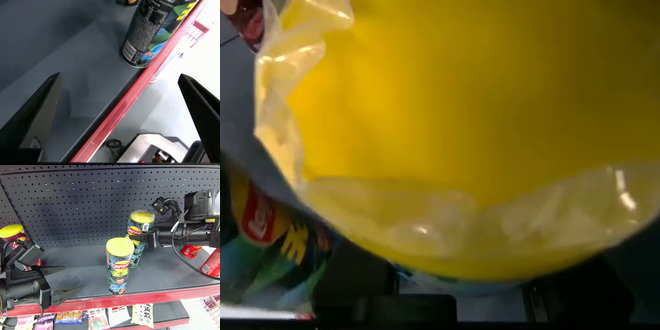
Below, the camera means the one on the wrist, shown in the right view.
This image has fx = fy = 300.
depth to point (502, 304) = 24.6cm
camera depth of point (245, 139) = 34.8cm
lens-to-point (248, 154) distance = 33.6cm
